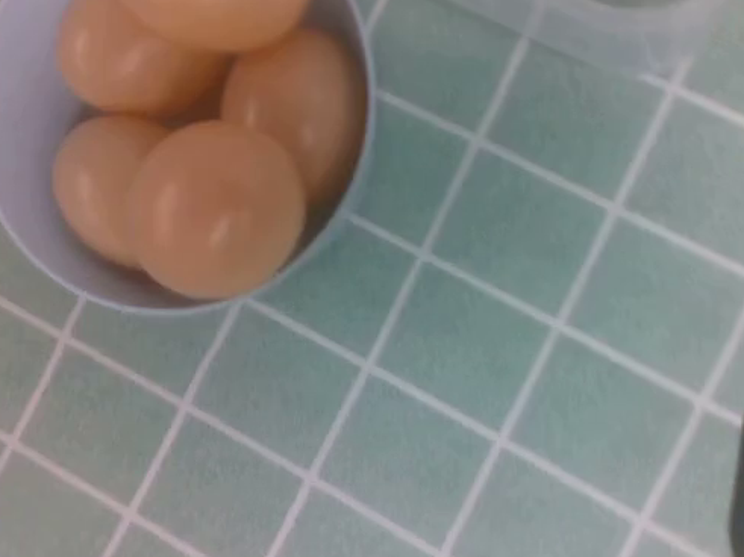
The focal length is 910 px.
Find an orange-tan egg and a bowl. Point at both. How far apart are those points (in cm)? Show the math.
Orange-tan egg: at (100, 156), depth: about 26.8 cm
Bowl: at (29, 111), depth: about 28.6 cm
Difference in the image plane: about 3.3 cm
Depth difference = 28.6 - 26.8 = 1.8 cm
Total distance = sqrt(difference in the image plane^2 + depth difference^2) = sqrt(3.3^2 + 1.8^2) = 3.8 cm
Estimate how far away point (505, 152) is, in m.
0.289
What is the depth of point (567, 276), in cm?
28.3
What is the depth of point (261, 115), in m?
0.260
